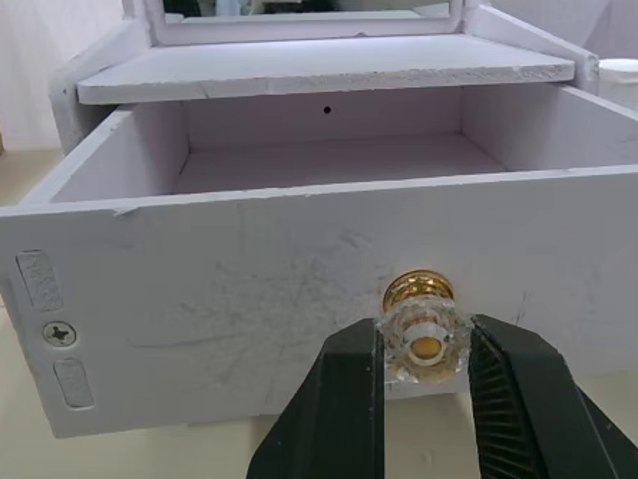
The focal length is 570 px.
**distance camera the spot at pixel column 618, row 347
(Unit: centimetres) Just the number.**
12.0

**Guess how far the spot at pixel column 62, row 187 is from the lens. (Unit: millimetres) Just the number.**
115

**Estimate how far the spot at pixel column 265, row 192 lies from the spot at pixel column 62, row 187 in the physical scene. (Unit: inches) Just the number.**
1.7

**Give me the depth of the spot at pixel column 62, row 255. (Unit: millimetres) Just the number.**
102

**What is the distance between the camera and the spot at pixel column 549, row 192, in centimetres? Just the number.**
10.3

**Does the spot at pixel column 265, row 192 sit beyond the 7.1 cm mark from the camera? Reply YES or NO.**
YES

